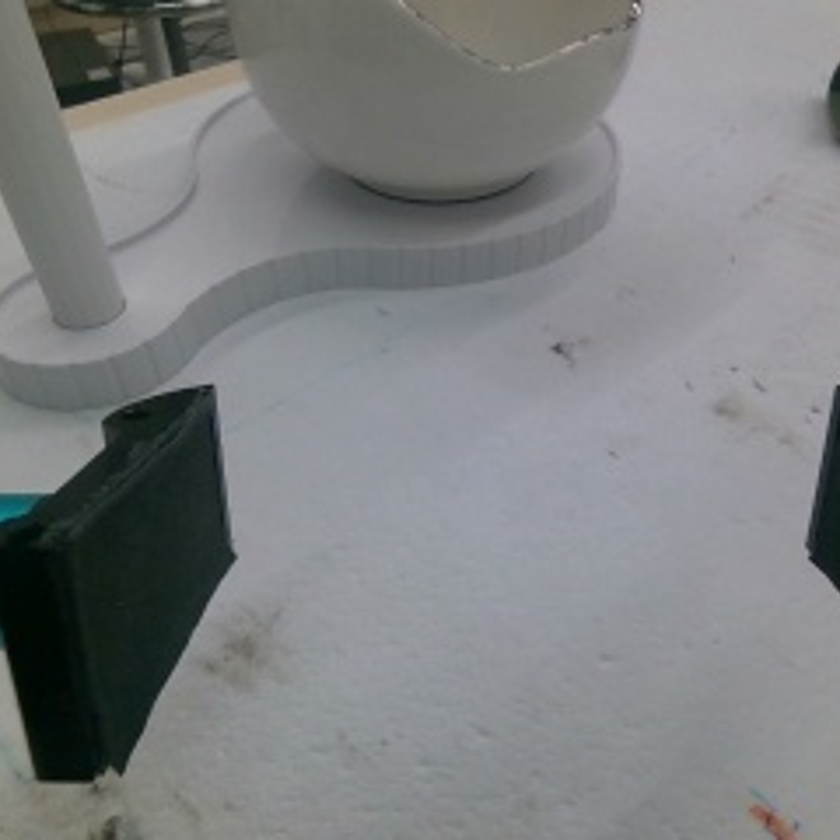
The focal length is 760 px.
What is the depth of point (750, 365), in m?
0.23
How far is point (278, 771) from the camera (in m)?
0.14
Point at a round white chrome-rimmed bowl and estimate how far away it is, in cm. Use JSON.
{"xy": [432, 96], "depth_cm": 21.8}
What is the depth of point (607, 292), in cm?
25.8
